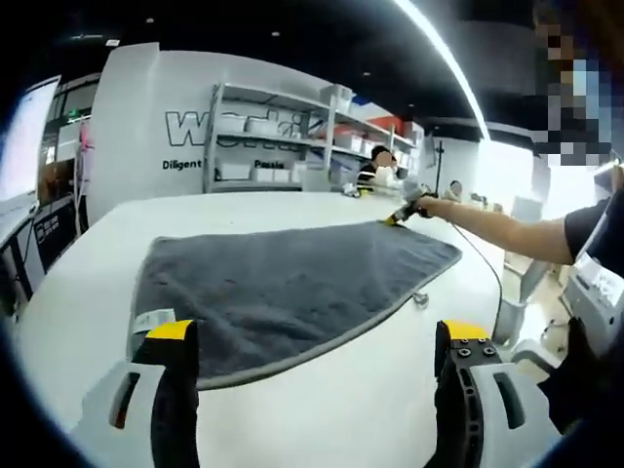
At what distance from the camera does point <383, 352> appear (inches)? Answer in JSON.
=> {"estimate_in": 6.8}
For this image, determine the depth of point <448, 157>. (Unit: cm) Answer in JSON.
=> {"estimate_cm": 493.8}
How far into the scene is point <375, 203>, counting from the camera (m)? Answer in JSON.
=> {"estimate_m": 1.193}
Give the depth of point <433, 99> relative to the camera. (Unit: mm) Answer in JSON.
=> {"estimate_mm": 3164}
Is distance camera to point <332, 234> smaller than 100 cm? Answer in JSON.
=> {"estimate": true}
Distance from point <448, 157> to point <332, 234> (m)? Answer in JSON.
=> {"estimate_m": 6.341}
